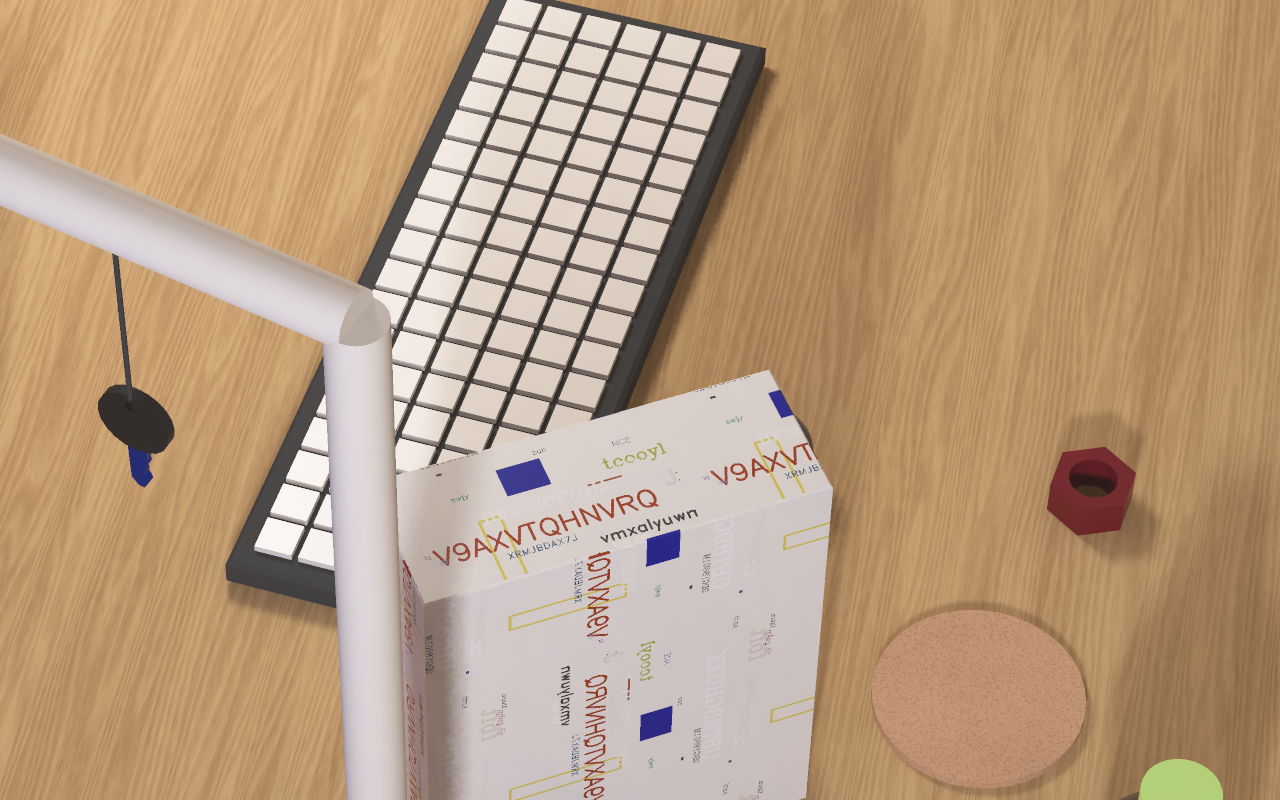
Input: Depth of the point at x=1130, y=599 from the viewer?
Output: 5.8 ft.
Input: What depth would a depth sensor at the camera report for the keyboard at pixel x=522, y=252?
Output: 6.2 ft.
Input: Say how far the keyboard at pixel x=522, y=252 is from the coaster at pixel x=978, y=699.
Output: 1.0 ft.
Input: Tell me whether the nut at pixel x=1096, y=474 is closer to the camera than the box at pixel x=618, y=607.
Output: No.
